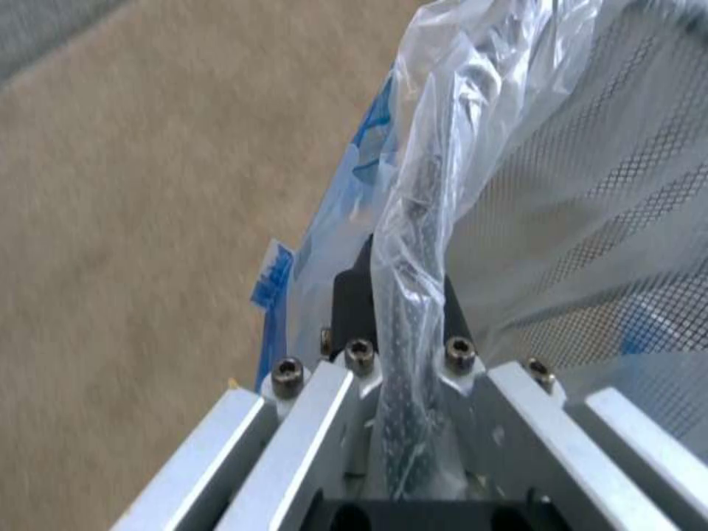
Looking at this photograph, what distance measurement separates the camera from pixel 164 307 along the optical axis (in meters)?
0.459

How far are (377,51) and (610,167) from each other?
2.798 feet

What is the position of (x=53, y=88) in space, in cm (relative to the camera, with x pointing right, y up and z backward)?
(-41.1, 18.4, -48.2)

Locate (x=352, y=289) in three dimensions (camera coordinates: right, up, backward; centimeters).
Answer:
(-0.1, -0.5, -11.8)

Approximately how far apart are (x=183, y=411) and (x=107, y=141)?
0.995 ft

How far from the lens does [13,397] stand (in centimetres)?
35.6

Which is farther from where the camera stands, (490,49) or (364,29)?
(364,29)

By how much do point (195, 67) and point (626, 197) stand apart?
644 millimetres

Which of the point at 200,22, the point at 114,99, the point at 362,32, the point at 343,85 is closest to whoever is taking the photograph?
the point at 114,99

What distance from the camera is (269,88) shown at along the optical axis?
0.695 m

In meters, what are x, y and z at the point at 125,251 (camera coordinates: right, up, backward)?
(-0.296, 0.017, -0.457)

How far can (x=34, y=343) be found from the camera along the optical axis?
0.378 metres

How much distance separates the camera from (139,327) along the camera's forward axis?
1.432ft

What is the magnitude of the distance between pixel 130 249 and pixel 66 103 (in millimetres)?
184

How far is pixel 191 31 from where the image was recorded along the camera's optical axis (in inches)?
25.37

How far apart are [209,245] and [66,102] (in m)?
0.236

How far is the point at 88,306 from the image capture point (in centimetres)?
41.6

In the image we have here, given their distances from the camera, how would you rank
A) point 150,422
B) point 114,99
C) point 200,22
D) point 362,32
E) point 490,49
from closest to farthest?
point 490,49
point 150,422
point 114,99
point 200,22
point 362,32

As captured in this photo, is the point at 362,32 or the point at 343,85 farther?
the point at 362,32

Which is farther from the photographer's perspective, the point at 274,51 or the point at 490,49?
the point at 274,51

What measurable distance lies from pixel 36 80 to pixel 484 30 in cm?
60.1

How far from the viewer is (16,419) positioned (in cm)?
35.2

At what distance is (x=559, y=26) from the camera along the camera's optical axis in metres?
0.136
